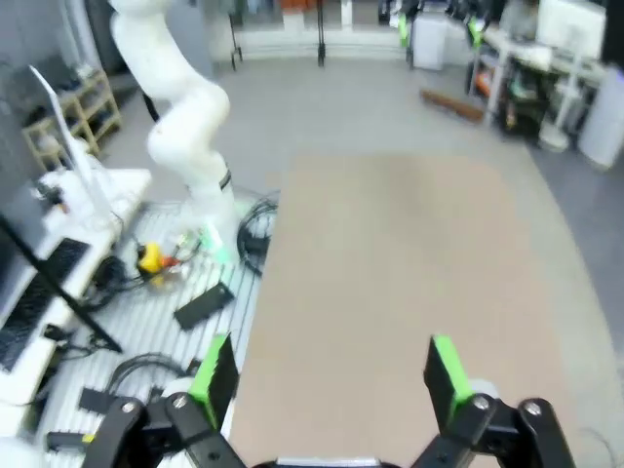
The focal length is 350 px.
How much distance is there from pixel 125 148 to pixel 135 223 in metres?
2.147

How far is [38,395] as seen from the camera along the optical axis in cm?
62.0

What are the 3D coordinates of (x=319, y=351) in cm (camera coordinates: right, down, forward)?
(0.8, 18.4, 58.4)

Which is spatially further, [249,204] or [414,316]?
[249,204]

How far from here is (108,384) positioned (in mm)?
657

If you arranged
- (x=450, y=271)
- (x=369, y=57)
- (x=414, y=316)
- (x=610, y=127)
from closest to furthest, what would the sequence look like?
1. (x=414, y=316)
2. (x=450, y=271)
3. (x=610, y=127)
4. (x=369, y=57)

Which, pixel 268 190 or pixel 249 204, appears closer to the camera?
pixel 249 204

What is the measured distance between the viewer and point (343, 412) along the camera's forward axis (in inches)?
20.09

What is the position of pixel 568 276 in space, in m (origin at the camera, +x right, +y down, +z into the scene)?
(1.462, 0.193, 1.670)

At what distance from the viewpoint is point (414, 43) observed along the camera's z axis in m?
3.349

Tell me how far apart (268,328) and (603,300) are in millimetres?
1983

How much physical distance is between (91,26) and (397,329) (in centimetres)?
503.9

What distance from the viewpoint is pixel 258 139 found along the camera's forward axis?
2.561 meters

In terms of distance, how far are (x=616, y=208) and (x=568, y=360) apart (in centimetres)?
155.8

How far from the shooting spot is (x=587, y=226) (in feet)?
6.293

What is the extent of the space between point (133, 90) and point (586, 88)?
4831 millimetres

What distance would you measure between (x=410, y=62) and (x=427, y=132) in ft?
5.045

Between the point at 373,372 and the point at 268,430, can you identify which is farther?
the point at 373,372

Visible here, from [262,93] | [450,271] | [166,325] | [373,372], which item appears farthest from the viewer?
[262,93]

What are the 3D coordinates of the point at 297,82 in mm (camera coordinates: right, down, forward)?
(-168, -1585, 3264)

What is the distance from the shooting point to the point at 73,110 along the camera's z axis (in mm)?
2383

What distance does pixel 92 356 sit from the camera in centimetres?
72.2

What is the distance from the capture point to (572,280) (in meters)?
1.652
